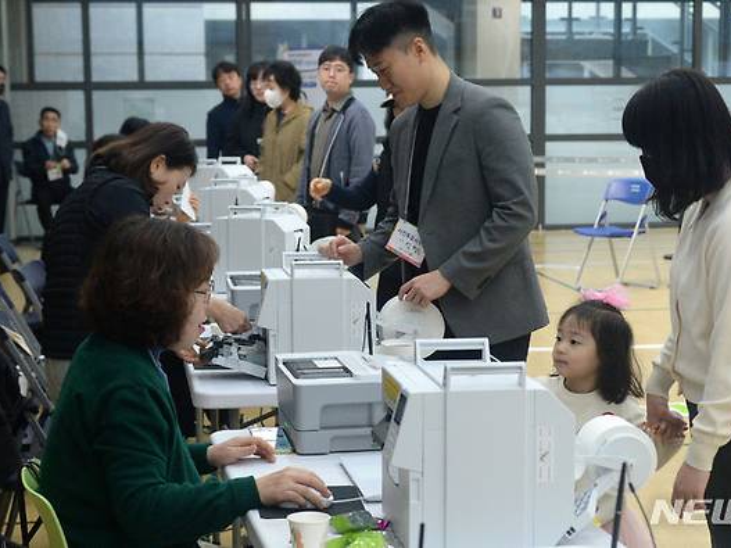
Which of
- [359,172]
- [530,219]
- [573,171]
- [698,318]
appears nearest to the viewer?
[698,318]

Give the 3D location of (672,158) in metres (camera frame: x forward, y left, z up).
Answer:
(2.18, -0.51, 0.19)

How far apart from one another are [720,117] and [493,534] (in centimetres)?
79

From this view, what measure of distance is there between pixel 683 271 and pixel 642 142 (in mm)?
244

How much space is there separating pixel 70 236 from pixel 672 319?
1.98 meters

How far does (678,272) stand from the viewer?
91.3 inches

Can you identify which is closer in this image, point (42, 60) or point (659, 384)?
point (659, 384)

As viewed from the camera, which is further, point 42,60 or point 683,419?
point 42,60

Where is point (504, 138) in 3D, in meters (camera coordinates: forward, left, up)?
(3.20, -0.33, 0.33)

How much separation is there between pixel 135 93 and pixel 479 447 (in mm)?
10748

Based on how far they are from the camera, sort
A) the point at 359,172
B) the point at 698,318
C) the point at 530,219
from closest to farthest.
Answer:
the point at 698,318 < the point at 530,219 < the point at 359,172

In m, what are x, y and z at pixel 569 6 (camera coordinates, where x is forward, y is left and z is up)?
(12.72, -1.96, 2.57)

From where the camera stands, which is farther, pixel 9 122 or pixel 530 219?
pixel 9 122

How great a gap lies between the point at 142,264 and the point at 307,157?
4.28 meters

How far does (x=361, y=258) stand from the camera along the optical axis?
3647mm

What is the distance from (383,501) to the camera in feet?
6.84

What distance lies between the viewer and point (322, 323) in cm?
317

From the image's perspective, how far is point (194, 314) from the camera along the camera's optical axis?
2.09 meters

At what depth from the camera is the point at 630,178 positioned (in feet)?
31.6

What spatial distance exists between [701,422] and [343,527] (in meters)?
0.61

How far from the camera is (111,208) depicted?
3.68m

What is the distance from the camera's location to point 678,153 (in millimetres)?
2180

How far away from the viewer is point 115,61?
12.2 metres
